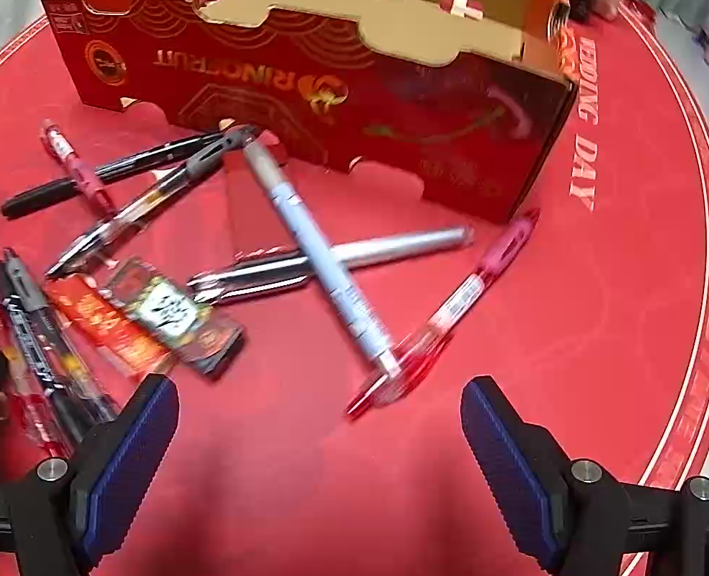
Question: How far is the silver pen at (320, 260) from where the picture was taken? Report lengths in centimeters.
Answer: 17.8 centimeters.

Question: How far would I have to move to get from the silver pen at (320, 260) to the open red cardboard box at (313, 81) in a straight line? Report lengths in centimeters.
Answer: 7.8 centimeters.

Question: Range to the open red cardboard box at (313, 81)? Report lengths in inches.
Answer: 6.9 inches.

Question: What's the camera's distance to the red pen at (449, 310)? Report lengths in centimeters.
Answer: 17.7 centimeters.

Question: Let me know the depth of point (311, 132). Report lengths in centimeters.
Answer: 20.3 centimeters.

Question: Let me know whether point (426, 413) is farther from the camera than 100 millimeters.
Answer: Yes.

